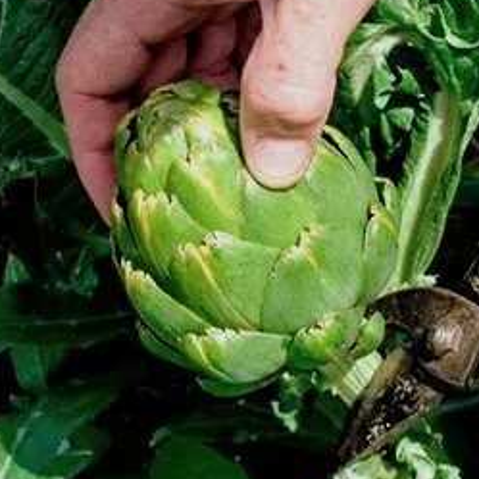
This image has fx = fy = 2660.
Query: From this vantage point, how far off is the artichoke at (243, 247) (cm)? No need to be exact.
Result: 82
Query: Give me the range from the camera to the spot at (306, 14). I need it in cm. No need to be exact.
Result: 81
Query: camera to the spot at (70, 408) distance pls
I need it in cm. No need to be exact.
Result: 97
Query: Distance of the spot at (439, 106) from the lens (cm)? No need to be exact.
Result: 93
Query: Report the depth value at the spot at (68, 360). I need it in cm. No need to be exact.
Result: 99
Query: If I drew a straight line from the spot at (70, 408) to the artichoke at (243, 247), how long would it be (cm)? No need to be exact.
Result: 17
